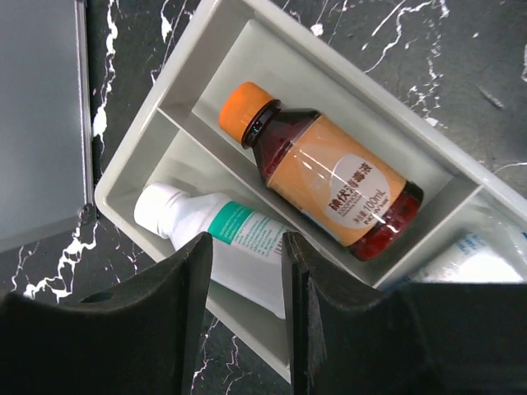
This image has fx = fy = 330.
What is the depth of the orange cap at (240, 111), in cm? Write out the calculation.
Physical span ≈ 2.6 cm
Endpoints: (226, 131), (259, 87)
Span in pixels = √((259 - 226)² + (131 - 87)²) = 55 px
Distance = focal length × physical span / span in pixels = 330 × 2.6 / 55 = 15.6 cm
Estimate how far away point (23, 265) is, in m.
0.27
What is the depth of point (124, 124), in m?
0.21
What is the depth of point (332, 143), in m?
0.14
